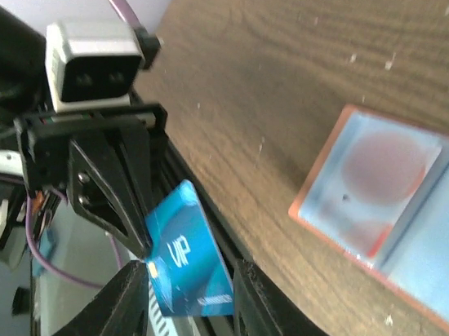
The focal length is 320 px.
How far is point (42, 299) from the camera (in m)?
0.75
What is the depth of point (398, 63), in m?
0.24
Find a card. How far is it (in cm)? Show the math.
Position in the image: (190, 280)
Endpoints: (162, 202), (203, 316)
Span in pixels = √((203 - 162)² + (316 - 202)²) = 121 px
Physical span ≈ 5.5 cm
Distance from the camera = focal length · physical span / span in pixels = 320 · 5.5 / 121 = 14.5 cm
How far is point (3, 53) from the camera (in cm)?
21.4
